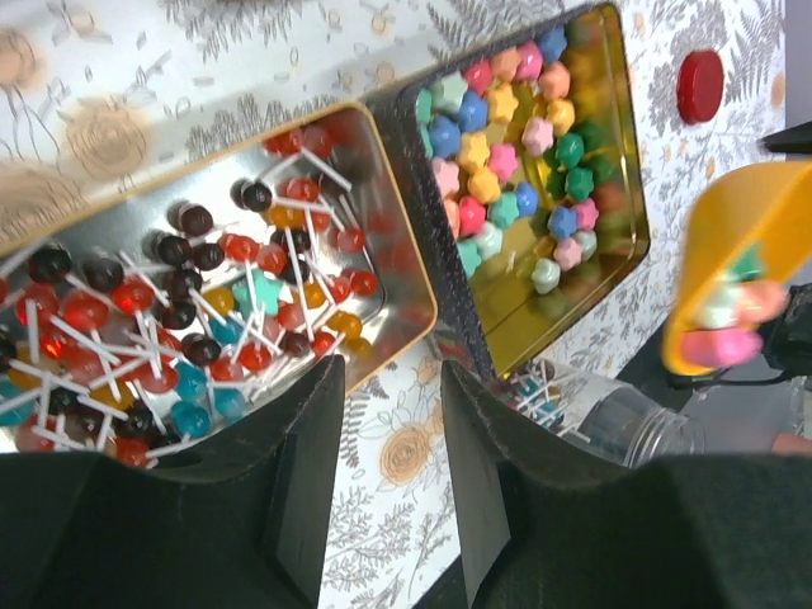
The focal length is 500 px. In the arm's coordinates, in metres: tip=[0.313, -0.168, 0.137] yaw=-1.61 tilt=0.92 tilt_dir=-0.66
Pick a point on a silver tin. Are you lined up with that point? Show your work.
Silver tin: pixel (362, 152)
Spot straight below the gripper: (264, 318)
Error right in the image ≈ 0.046 m
Error up in the image ≈ 0.075 m
Image right, in the arm's axes = (cos(yaw), sin(yaw)) = (cos(-1.61), sin(-1.61)) = (-0.039, -0.999)
Image up, in the arm's axes = (-sin(yaw), cos(yaw)) = (0.999, -0.039)
Move = error right · image right + error up · image up = 0.046 · (-0.039, -0.999) + 0.075 · (0.999, -0.039) = (0.073, -0.049) m
New position = tip + move = (0.313, -0.168) + (0.073, -0.049) = (0.386, -0.217) m
Distance to move = √(0.073² + (-0.049)²) = 0.088 m
Lined up (within 0.02 m)? 0.088 ≥ 0.02, so no
